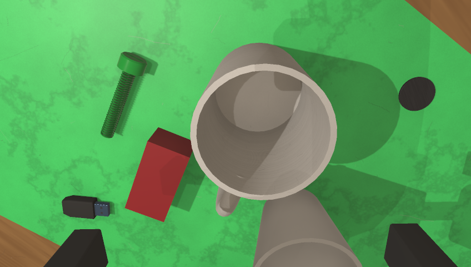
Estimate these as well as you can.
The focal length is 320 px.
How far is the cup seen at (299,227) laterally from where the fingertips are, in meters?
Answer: 0.037 meters to the right.
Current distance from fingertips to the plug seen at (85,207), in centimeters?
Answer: 21.0 centimeters.
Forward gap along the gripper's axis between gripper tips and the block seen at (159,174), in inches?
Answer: 4.6 inches.
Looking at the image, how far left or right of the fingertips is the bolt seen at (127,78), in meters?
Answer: 0.082 meters to the left.
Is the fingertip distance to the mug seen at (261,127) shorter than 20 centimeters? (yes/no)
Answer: Yes.
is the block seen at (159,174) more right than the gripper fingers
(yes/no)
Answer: No.
